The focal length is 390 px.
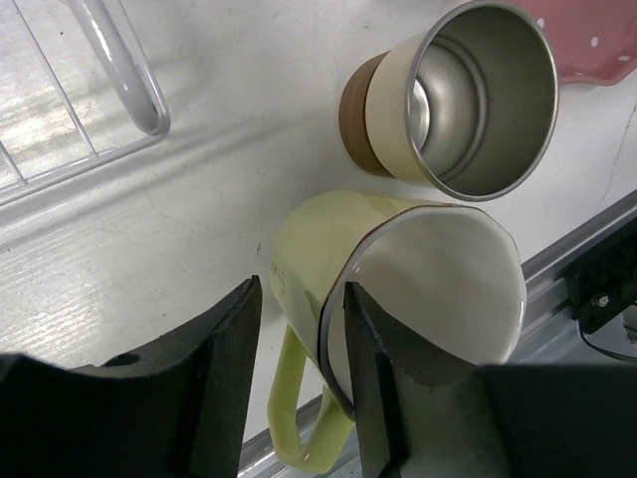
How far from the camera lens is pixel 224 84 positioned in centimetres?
19.7

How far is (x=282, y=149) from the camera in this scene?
0.21 m

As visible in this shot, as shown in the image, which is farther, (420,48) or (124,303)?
(124,303)

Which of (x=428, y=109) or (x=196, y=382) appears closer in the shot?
(x=196, y=382)

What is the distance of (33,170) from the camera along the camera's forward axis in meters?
0.18

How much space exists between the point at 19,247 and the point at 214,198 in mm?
93

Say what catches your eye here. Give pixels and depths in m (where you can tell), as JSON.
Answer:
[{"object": "small steel cup", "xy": [467, 100], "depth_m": 0.205}, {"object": "pale yellow-green mug", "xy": [398, 268]}]

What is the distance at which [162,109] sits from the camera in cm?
19.0

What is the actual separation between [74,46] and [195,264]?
11.5cm

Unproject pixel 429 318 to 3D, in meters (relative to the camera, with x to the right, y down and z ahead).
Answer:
(0.049, 0.034, 0.170)

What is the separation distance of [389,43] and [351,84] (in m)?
0.04

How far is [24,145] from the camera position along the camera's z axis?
17.3 centimetres

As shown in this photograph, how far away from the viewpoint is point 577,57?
26.2 centimetres

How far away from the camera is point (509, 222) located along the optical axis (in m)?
0.28

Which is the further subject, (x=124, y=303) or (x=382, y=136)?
(x=124, y=303)

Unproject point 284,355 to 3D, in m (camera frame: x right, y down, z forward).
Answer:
(-0.016, 0.054, 0.185)

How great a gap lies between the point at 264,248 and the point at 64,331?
11.0 cm

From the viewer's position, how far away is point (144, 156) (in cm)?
19.2
